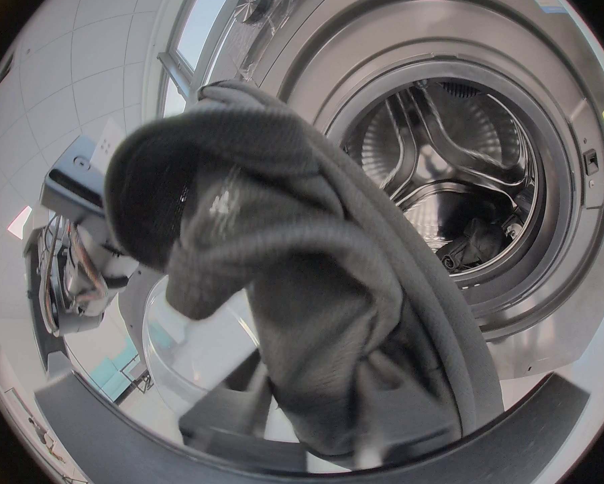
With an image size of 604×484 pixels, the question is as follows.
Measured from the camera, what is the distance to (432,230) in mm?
425

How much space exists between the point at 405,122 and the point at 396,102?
5.5 centimetres

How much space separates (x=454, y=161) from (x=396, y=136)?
0.487ft

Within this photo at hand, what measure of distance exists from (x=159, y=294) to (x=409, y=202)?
0.608 meters

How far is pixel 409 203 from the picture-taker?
42.6cm

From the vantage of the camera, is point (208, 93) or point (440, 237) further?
point (440, 237)

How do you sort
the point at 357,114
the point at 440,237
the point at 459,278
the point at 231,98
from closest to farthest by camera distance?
the point at 231,98
the point at 357,114
the point at 459,278
the point at 440,237

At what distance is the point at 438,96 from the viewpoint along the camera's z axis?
243mm

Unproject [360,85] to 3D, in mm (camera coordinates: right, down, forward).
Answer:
(53, -147, 122)

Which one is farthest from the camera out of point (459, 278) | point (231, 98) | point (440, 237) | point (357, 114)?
point (440, 237)

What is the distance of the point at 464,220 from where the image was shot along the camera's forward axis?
34.9cm

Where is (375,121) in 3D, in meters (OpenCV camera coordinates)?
(0.185, -0.305, 0.362)

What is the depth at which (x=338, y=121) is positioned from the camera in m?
0.153

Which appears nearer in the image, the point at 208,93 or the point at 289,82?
the point at 208,93

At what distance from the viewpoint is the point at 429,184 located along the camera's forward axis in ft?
1.172

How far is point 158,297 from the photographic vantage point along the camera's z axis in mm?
249

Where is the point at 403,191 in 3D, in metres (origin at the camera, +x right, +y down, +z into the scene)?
(0.270, -0.134, 0.411)

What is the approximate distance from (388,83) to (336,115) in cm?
6.1

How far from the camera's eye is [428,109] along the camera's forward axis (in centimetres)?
26.6

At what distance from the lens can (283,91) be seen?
16.2 cm

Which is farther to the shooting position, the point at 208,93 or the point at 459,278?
the point at 459,278

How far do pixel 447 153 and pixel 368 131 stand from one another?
20.5cm

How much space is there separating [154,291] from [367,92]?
0.414 meters
